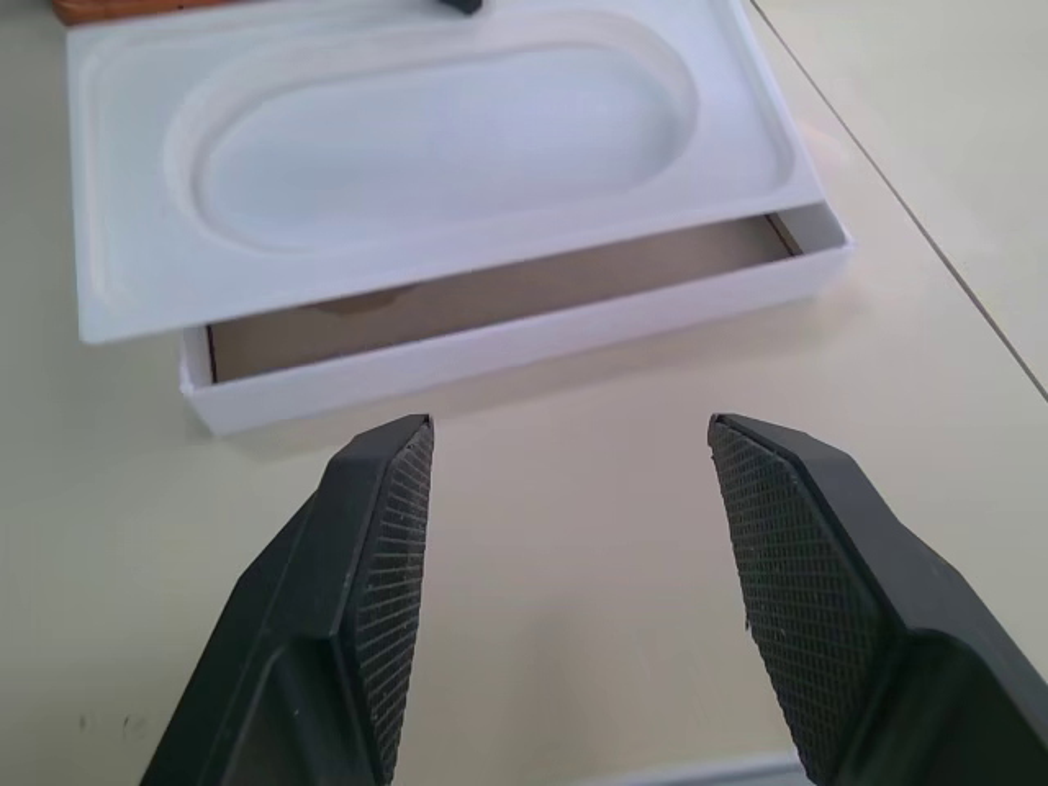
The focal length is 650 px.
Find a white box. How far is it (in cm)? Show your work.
Position in the image: (541, 328)
Endpoints: (78, 240), (800, 140)
Apparent size = √((800 - 78)² + (240 - 140)²) = 729 px
Physical size ≈ 18.7 cm
Distance from the camera = focal length · physical size / apparent size = 650 · 18.7 / 729 = 16.7 cm
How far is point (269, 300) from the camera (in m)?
0.15
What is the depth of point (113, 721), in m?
0.12
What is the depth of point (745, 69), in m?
0.19
